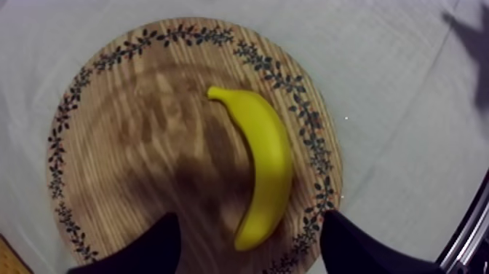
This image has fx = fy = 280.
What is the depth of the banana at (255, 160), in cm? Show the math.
True span ≈ 13.9 cm
Edges: (243, 90), (269, 235)
Apparent span = sqrt((269 - 243)^2 + (235 - 90)^2) = 147 px
Distance from the camera = focal length * true span / apparent span = 280 * 13.9 / 147 = 26.5 cm
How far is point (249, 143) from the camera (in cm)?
25.9
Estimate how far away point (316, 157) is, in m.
0.266
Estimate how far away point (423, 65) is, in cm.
27.4
